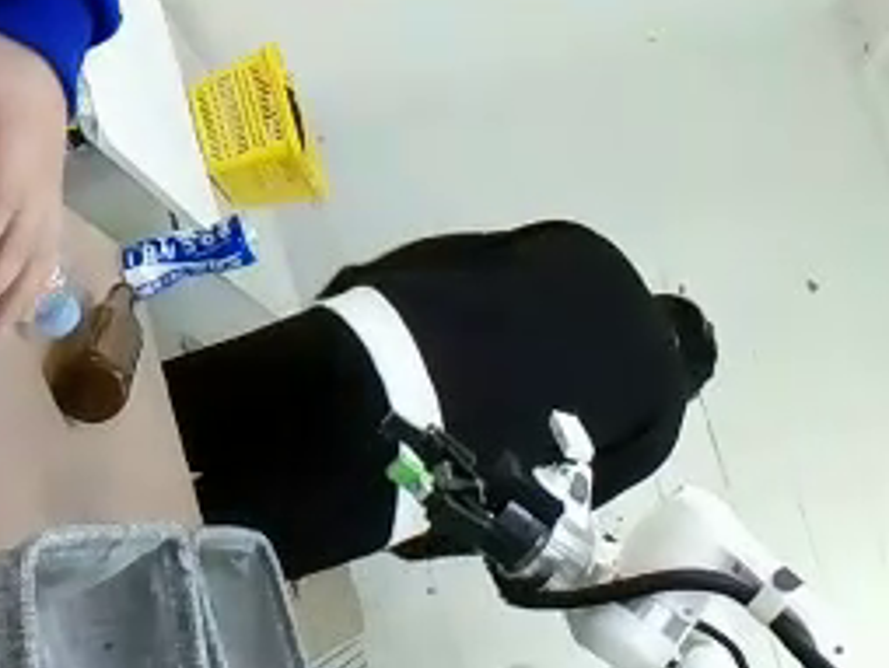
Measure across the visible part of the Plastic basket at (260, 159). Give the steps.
True span ≈ 28.0 cm
Edges: (228, 67), (279, 205)
Span in the image = √((279 - 228)² + (205 - 67)²) = 147 px
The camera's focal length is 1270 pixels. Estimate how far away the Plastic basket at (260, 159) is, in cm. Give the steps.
Distance from the camera = focal length · true span / span in the image = 1270 · 28.0 / 147 = 241.9 cm
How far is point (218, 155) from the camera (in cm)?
227.3
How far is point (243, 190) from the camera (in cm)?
233.9
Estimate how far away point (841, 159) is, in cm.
355.7
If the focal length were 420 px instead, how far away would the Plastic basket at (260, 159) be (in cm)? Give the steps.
Distance from the camera = focal length · true span / span in the image = 420 · 28.0 / 147 = 80.0 cm
